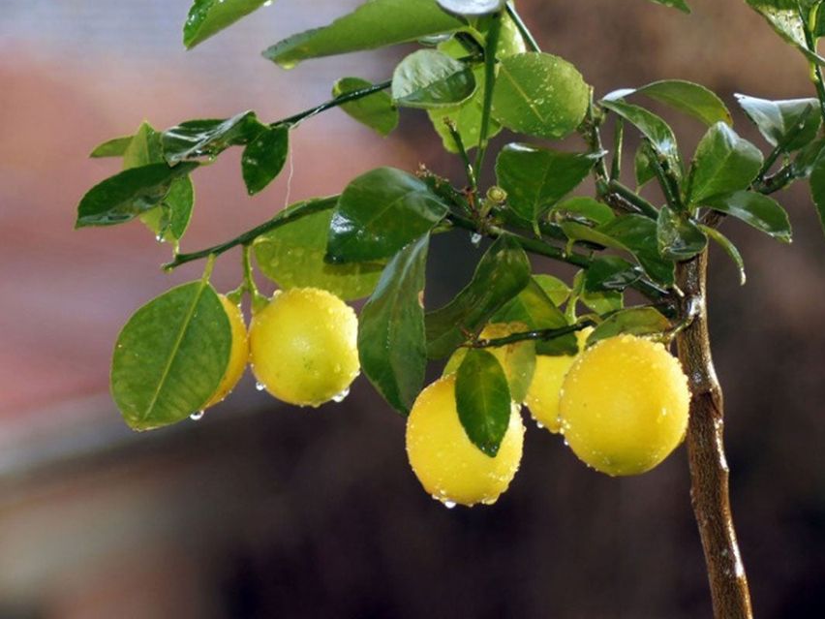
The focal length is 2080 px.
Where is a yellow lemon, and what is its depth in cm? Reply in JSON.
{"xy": [624, 405], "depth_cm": 97.2}
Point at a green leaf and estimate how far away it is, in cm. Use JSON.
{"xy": [367, 30], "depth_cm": 87.2}
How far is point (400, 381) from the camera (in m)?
0.935
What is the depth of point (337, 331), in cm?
104.5
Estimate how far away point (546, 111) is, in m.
0.962
